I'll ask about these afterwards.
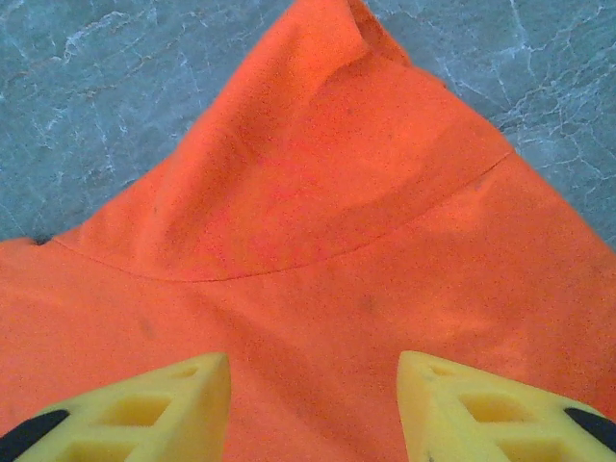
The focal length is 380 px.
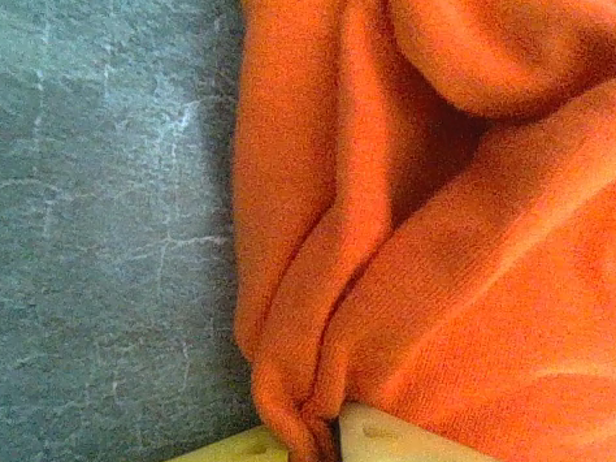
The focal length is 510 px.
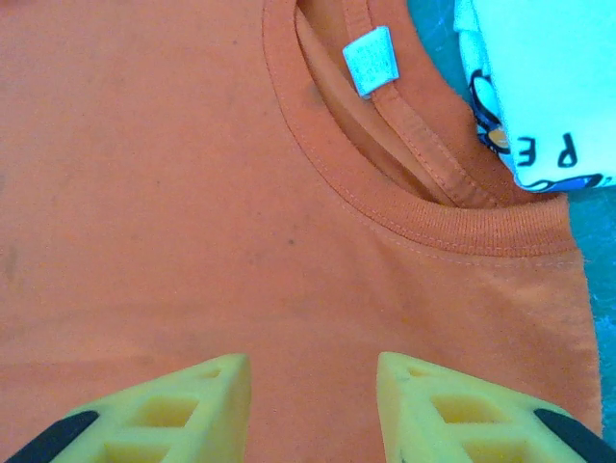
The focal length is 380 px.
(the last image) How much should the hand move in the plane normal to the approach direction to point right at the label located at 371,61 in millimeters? 25 mm to the right, 66 mm up
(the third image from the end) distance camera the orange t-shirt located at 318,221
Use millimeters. around 154 mm
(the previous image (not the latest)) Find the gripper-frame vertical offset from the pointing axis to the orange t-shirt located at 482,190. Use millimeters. 43 mm up
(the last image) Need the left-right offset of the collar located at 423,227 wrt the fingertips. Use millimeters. 47 mm to the right
